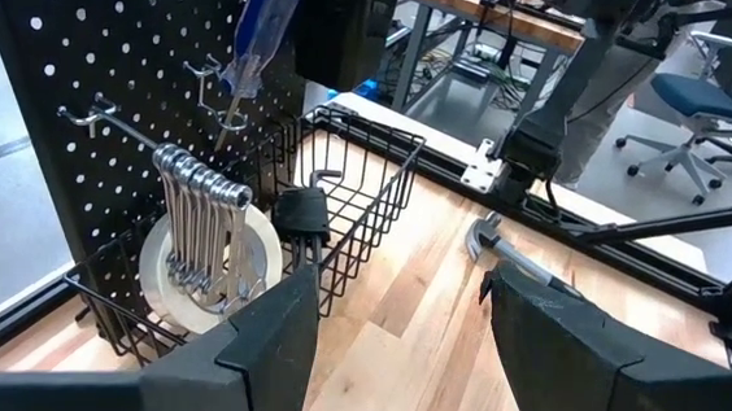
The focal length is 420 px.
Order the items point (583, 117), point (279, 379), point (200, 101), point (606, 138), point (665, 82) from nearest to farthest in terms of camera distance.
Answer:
point (279, 379), point (200, 101), point (583, 117), point (665, 82), point (606, 138)

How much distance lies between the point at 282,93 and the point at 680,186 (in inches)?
125.15

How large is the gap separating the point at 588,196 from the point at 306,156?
2221mm

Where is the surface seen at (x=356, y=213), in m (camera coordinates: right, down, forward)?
(-0.015, 0.012, 0.637)

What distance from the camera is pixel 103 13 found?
245mm

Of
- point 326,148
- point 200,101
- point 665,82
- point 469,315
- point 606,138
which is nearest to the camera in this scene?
point 200,101

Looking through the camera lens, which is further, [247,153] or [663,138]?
[663,138]

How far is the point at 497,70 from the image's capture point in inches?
120.40

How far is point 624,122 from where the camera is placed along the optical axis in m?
3.324

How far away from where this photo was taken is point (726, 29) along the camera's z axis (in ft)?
8.794

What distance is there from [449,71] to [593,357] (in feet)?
10.149

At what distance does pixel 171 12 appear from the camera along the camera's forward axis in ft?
0.949

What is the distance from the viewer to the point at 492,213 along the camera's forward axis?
2.246 feet

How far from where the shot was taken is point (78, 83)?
250mm

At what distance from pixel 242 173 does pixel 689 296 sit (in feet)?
2.243

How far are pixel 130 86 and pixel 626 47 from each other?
193.8 centimetres

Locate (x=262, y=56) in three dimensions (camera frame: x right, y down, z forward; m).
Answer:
(-0.069, -0.100, 0.284)

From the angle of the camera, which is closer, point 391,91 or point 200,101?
point 200,101

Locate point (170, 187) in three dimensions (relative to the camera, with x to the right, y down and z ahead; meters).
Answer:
(-0.115, -0.011, 0.248)

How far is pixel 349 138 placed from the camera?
0.788m

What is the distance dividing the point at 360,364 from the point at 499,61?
317.2 centimetres

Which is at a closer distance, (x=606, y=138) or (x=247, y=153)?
(x=247, y=153)

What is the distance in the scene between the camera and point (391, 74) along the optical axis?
2.277 metres
